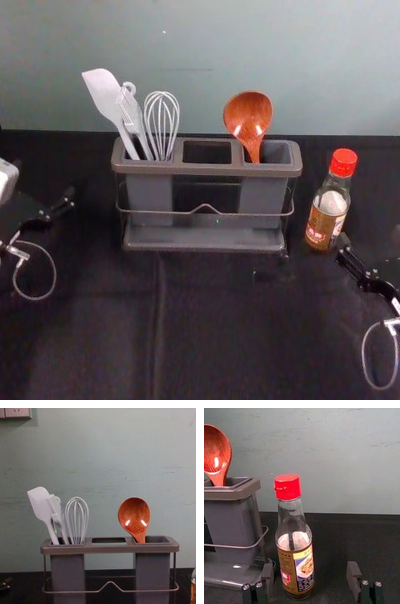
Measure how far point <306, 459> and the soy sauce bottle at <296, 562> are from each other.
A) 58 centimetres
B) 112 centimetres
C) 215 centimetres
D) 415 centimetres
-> A) 58 centimetres
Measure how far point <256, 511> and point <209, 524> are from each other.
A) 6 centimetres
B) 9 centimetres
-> A) 6 centimetres
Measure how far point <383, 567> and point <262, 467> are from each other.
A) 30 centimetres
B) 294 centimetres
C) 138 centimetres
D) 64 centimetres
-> D) 64 centimetres
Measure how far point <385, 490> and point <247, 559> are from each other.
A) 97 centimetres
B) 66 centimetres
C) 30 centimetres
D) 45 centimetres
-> B) 66 centimetres
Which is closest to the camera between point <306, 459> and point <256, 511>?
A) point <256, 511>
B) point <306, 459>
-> A) point <256, 511>
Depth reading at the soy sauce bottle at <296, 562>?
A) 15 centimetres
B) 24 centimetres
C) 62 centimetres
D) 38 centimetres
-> B) 24 centimetres
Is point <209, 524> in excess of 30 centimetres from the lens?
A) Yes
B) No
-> B) No
